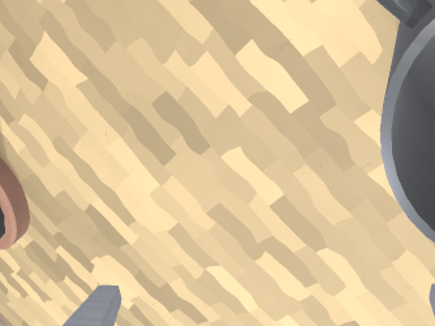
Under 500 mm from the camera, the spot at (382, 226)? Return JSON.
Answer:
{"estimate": true}
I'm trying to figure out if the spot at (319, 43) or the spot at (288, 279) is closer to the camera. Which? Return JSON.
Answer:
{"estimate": "spot at (319, 43)"}
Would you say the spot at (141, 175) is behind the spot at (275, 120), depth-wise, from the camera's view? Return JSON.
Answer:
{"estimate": true}
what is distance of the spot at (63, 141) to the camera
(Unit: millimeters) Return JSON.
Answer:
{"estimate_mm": 325}
